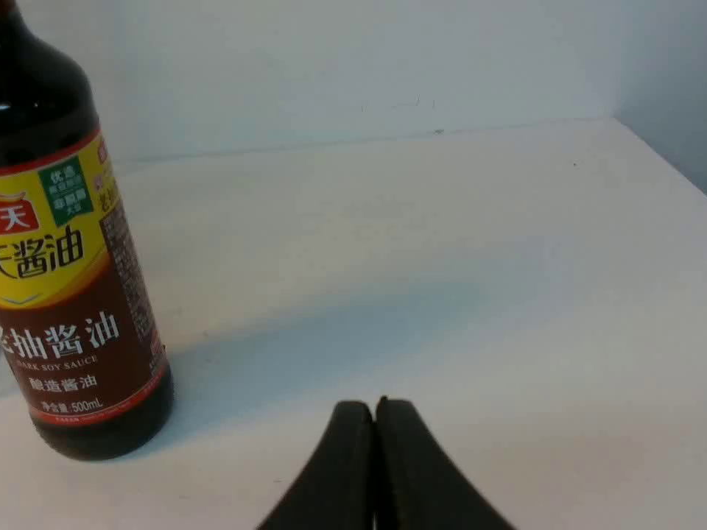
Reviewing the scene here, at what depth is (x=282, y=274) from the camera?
0.45 m

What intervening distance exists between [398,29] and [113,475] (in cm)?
42.5

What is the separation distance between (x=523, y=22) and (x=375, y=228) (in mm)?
241

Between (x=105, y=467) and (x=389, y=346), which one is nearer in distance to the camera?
(x=105, y=467)

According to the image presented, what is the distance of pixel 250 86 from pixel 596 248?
0.32 m

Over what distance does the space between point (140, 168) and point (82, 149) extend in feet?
1.20

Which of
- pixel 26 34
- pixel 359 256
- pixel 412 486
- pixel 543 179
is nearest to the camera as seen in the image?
pixel 412 486

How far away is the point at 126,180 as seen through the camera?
580mm

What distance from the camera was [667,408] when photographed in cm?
33.5

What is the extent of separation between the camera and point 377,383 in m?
0.36

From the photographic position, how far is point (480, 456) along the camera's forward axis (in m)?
0.31

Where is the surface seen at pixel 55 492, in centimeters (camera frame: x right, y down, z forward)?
(-13.7, 10.5, 30.8)

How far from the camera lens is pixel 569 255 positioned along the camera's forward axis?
0.45 m

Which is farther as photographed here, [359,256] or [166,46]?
[166,46]

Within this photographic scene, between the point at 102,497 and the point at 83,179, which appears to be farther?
the point at 102,497

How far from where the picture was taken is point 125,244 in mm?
287

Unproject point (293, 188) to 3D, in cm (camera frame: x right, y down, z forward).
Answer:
(-4.9, -6.3, 55.1)

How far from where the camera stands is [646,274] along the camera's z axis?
428 millimetres

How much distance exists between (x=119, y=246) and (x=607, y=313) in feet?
0.91

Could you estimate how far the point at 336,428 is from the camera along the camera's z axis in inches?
4.03

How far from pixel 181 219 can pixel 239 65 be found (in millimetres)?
154

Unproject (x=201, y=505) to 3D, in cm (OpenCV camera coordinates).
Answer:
(-6.8, 10.8, 29.8)

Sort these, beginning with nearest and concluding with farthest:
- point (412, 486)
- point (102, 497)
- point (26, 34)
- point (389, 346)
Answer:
point (412, 486) → point (26, 34) → point (102, 497) → point (389, 346)
